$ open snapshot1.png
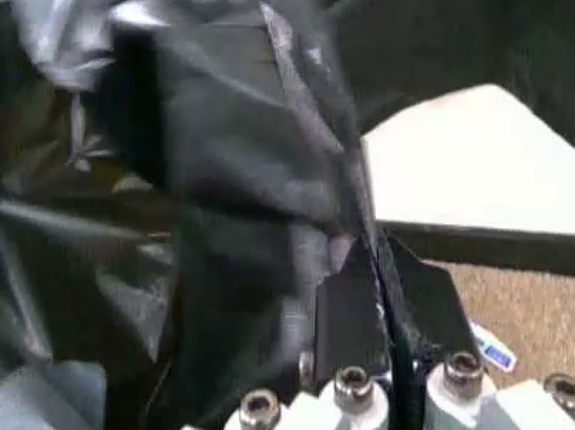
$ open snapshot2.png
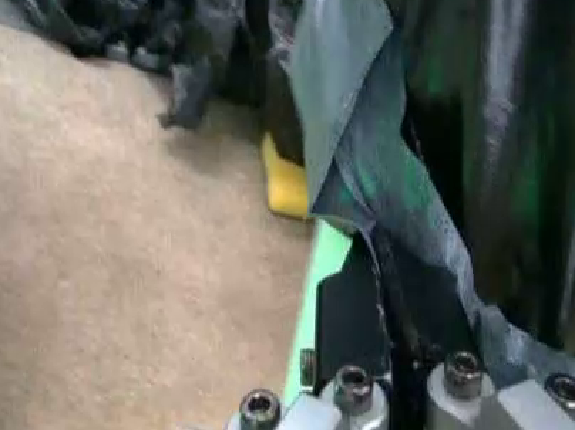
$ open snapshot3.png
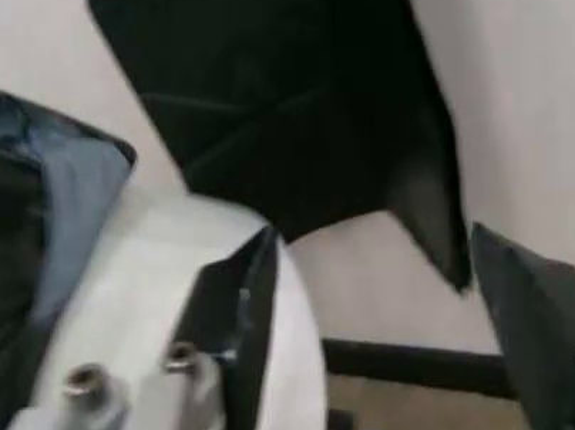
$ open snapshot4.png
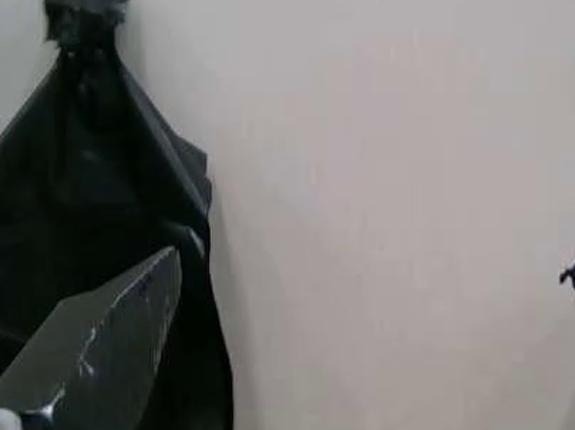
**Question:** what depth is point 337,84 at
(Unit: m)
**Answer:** 0.476

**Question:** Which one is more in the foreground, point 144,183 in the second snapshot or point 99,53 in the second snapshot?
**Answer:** point 144,183 in the second snapshot

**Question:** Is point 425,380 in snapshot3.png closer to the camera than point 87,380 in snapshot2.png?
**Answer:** no

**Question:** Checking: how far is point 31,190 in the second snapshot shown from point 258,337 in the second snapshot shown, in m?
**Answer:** 0.262

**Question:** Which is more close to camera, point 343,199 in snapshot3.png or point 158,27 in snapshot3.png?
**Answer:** point 158,27 in snapshot3.png

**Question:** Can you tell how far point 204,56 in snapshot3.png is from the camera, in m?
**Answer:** 0.403

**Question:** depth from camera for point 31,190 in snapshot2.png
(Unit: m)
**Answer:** 0.497

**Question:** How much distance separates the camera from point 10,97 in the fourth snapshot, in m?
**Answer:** 0.496

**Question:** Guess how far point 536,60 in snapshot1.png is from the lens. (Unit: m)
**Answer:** 0.374

